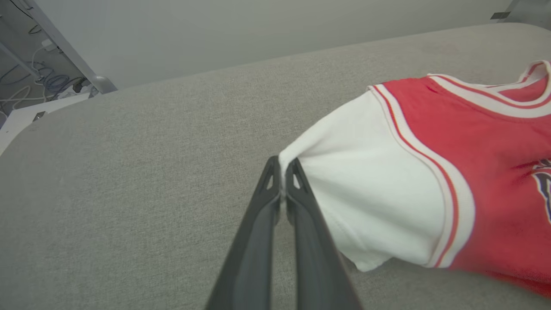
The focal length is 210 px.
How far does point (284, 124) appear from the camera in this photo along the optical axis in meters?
0.260

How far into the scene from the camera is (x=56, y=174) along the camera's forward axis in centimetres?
24.7

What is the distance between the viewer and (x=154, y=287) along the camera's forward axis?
0.174 m

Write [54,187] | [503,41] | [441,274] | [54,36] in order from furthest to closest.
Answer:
[54,36]
[503,41]
[54,187]
[441,274]

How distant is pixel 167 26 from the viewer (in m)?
0.480

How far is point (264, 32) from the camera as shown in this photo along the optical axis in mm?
527

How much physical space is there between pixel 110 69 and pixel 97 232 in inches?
20.34

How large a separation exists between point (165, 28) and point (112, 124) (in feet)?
1.038

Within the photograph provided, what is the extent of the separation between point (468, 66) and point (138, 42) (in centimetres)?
67.1

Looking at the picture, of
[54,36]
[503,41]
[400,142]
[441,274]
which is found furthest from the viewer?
[54,36]

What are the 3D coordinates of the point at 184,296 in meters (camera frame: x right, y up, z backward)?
(-0.074, -0.123, -0.170)

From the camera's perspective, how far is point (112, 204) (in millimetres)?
217

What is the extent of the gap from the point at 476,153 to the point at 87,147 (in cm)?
40.4

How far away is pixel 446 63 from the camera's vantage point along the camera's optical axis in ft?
1.057

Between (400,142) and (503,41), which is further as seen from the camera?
(503,41)

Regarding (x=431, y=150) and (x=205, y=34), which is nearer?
(x=431, y=150)

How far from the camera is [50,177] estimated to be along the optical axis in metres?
0.245

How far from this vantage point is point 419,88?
0.595 ft

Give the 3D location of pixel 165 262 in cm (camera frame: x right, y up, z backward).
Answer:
(-9.7, -10.2, -18.4)

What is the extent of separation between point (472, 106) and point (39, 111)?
1000 millimetres

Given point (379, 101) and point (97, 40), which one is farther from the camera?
point (97, 40)

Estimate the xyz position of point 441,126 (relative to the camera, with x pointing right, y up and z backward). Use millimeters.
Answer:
(126, 16, -156)

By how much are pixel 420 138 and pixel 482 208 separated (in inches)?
2.19
